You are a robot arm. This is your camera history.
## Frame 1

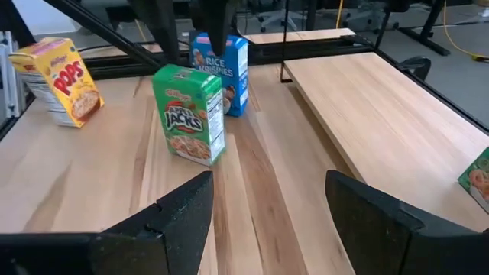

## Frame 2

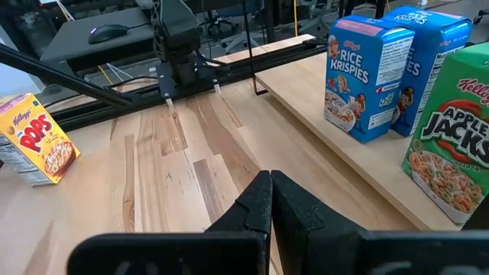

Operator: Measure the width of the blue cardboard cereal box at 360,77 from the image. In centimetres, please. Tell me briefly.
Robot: Around 7.9 cm, I'd say.
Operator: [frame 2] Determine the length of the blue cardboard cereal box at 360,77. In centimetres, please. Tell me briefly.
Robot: Around 12.9 cm long.
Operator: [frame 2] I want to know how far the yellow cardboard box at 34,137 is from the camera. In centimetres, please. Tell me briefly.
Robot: Somewhere near 35.0 cm.
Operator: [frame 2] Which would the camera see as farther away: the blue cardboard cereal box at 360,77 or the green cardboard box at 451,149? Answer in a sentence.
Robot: The blue cardboard cereal box, it's more distant.
